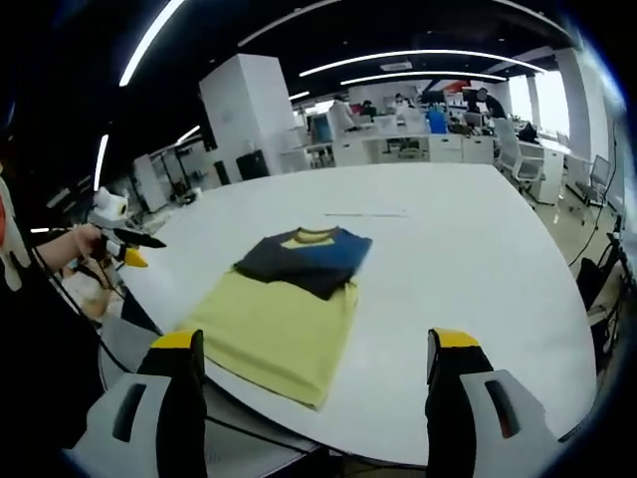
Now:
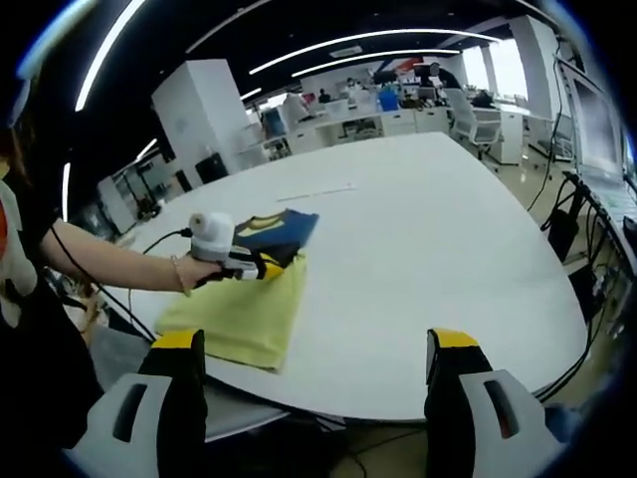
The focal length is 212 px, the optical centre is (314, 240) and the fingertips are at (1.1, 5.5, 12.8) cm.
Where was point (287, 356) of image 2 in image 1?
[329, 393]
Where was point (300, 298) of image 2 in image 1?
[348, 331]
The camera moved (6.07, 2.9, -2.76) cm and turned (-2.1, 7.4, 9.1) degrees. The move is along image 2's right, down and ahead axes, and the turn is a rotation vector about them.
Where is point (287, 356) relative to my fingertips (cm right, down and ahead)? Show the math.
In image 1: (329, 393)
Lens distortion: too large to triangulate
Depth ~ 27.1 cm
Right of the camera ~ -3.9 cm
Down from the camera ~ 16.8 cm
Offset = (right, down, depth) - fingertips = (-3.9, 16.8, 27.1) - (1.1, 5.5, 12.8) = (-5.0, 11.3, 14.3) cm
Between the fingers? no
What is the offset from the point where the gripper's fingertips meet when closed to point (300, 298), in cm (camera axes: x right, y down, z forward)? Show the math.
In image 1: (348, 331)
Lens distortion: too large to triangulate
Depth ~ 35.3 cm
Right of the camera ~ -2.5 cm
Down from the camera ~ 10.0 cm
Offset = (right, down, depth) - fingertips = (-2.5, 10.0, 35.3) - (1.1, 5.5, 12.8) = (-3.6, 4.5, 22.5) cm
Between the fingers? no
